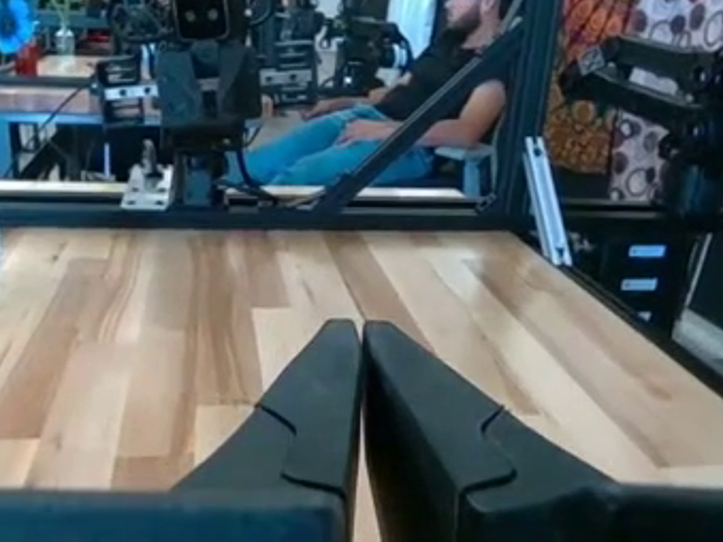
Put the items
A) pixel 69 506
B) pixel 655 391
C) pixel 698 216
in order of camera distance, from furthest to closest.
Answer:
pixel 698 216
pixel 655 391
pixel 69 506

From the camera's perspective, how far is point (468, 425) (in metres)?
0.073

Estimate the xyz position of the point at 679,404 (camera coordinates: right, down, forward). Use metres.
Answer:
(0.212, 0.089, 0.488)

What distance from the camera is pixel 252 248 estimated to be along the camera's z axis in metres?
0.697

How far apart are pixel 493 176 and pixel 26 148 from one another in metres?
1.374

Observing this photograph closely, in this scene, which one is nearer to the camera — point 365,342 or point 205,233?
point 365,342

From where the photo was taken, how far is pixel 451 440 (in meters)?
0.070

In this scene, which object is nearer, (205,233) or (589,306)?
(589,306)

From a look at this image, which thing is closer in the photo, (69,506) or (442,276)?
(69,506)

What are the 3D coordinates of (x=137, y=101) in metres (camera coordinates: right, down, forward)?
(-0.190, -0.143, 0.564)

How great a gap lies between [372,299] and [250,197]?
0.245 metres

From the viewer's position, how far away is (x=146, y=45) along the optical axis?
0.556m

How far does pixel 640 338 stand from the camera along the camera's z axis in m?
0.581

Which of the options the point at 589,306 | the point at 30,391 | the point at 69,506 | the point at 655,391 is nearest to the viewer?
the point at 69,506

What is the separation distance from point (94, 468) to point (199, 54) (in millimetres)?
337

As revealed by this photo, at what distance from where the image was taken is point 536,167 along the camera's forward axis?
0.780 meters

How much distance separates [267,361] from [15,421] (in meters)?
0.168

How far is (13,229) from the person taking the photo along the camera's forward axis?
691 mm

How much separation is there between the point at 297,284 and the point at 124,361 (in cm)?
19.0

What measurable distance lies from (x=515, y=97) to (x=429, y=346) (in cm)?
36.2

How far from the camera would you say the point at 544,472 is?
0.211ft

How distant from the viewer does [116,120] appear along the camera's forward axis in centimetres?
56.2

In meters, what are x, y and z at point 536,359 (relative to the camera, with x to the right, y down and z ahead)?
(0.128, 0.065, 0.528)
